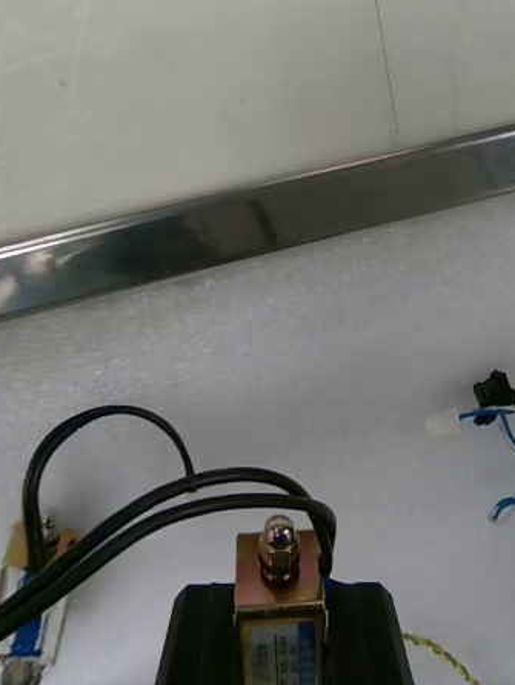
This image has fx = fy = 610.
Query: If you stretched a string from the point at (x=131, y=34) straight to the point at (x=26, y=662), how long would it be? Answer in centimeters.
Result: About 14.4cm
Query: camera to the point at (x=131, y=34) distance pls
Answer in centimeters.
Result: About 11.8cm
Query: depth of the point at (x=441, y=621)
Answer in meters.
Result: About 0.186m
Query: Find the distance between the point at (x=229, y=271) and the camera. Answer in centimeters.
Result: About 13.5cm
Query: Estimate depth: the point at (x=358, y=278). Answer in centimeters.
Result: About 14.1cm
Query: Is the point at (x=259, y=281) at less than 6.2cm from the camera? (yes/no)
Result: No
